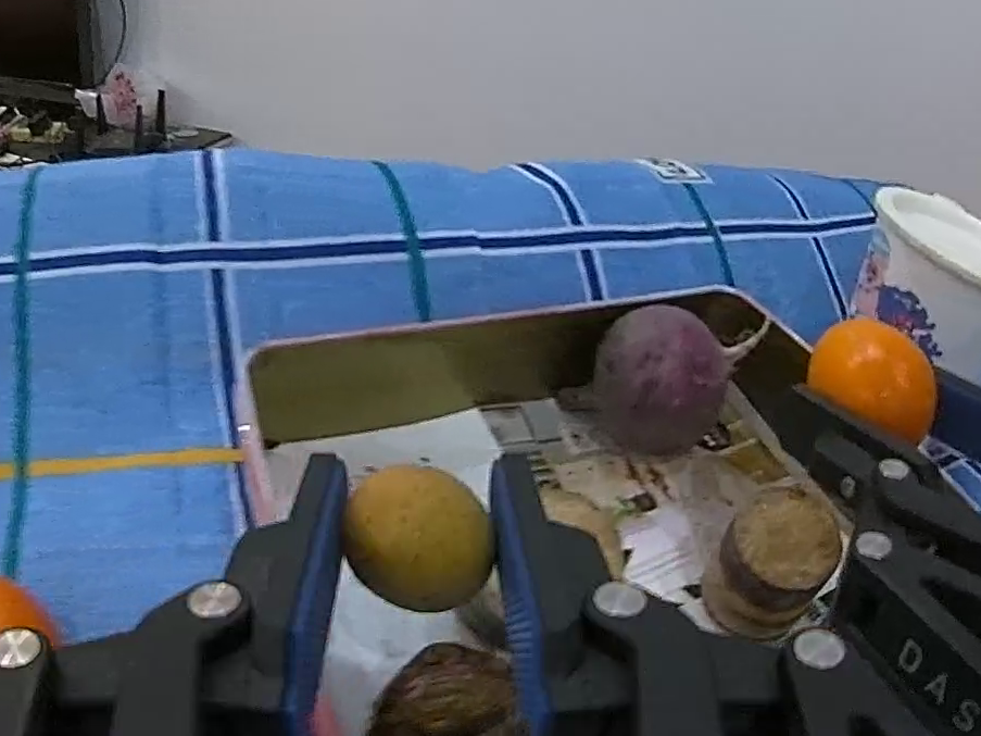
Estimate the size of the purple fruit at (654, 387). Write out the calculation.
True size ≈ 5.4 cm
Edge pixels: (622, 451), (694, 313)
Size in the image = √((694 − 622)² + (451 − 313)²) = 156 px
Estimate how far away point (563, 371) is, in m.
0.247
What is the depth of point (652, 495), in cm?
21.4
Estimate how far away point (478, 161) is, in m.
1.272
